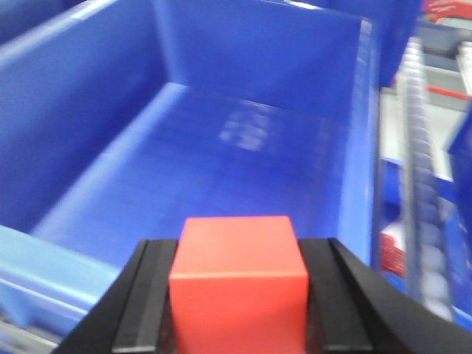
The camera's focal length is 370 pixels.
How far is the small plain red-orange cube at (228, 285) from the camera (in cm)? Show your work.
Physical size: about 3.4 cm
Edge pixels: (169, 285), (307, 285)
Apparent size = 307 - 169 = 138 px
Distance from the camera = focal length * physical size / apparent size = 370 * 3.4 / 138 = 9.1 cm
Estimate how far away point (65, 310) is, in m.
0.19
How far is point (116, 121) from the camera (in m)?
0.54
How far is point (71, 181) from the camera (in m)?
0.46
